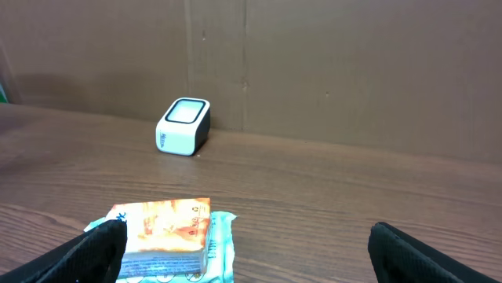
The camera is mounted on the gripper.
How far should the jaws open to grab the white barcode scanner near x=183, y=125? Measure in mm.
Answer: 114 millimeters
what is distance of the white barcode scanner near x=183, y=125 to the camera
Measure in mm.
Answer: 522 millimeters
